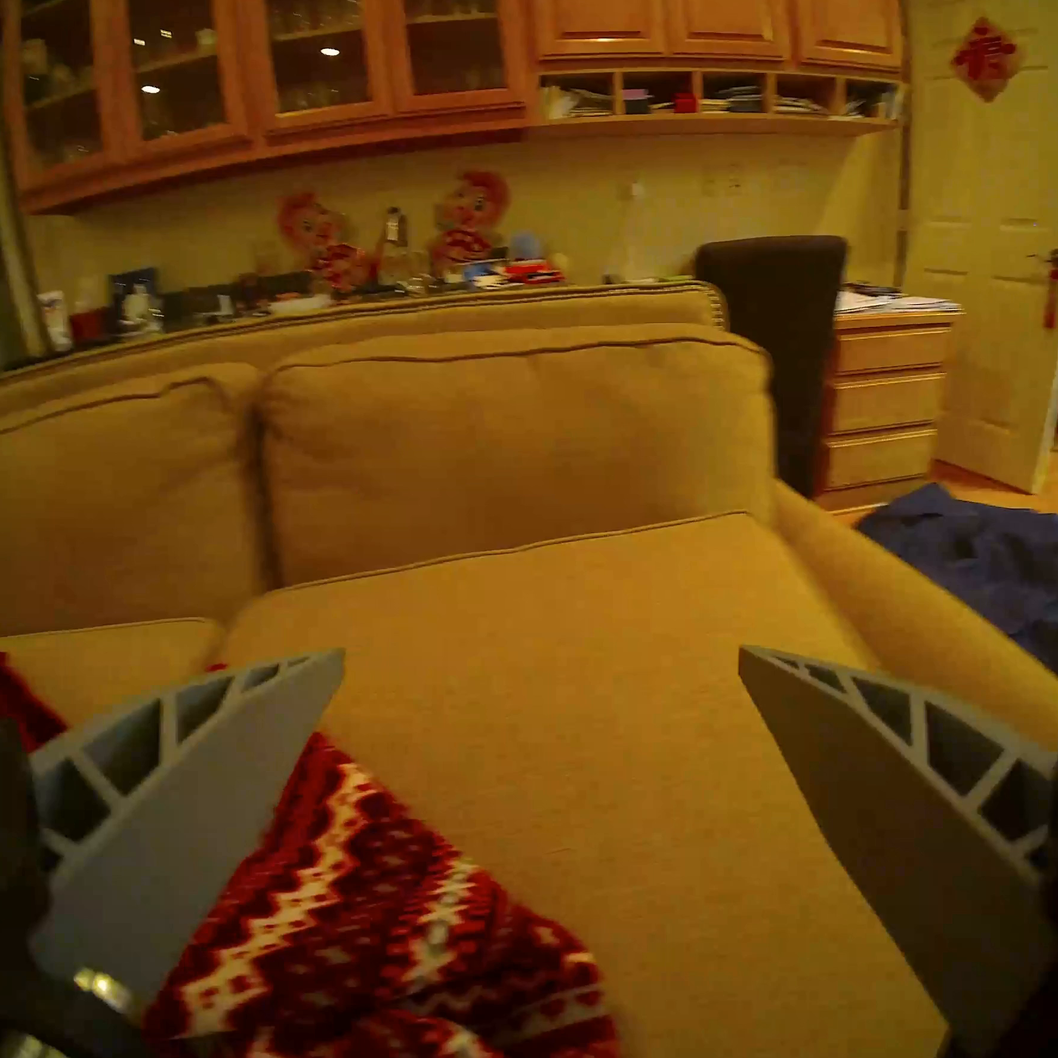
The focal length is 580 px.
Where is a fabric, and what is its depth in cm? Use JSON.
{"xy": [410, 448], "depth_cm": 65.4}
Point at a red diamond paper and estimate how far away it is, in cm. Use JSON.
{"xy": [989, 57], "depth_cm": 164.6}
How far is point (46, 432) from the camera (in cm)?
62.8
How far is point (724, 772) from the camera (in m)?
0.358
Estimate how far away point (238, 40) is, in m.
1.483
